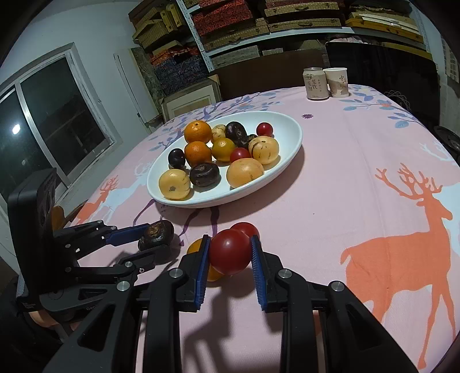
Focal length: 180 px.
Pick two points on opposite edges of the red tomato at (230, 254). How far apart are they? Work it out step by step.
Real size ≈ 3.0 cm
Endpoints: (230, 228), (230, 275)
Size in the image = 275 - 228 = 47 px
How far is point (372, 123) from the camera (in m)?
0.231
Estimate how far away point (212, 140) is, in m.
0.296
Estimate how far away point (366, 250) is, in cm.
11.3
